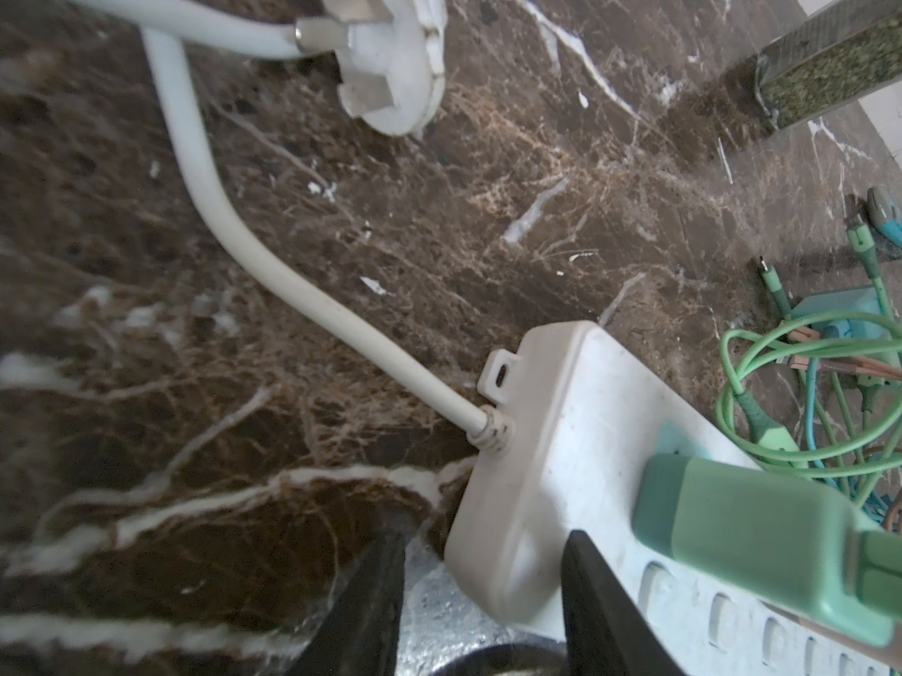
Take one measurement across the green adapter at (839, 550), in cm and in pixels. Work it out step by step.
Physical size ≈ 2.4 cm
Endpoints: (810, 618), (858, 509)
Apparent size = √((858 - 810)² + (618 - 509)²) = 119 px
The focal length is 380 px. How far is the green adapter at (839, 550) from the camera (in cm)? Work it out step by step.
Distance from the camera = focal length × physical size / apparent size = 380 × 2.4 / 119 = 7.7 cm
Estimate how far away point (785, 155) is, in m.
0.272
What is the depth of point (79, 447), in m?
0.075
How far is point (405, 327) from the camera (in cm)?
11.2
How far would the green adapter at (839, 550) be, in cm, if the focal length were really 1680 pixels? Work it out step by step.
Distance from the camera = focal length × physical size / apparent size = 1680 × 2.4 / 119 = 33.9 cm
